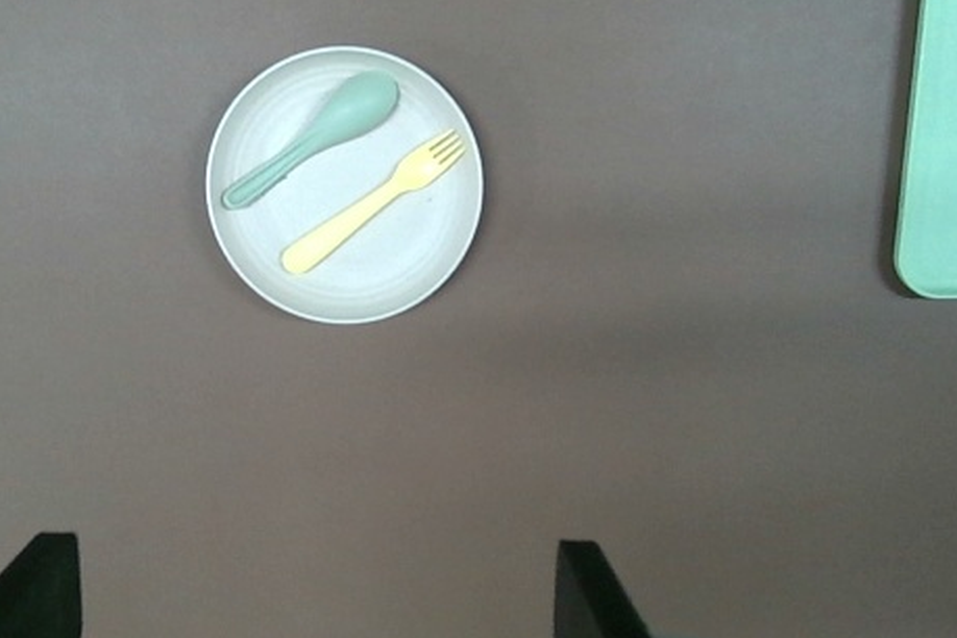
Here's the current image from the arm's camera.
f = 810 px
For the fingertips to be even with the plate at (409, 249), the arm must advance 17.6 inches.
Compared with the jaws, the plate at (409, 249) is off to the right.
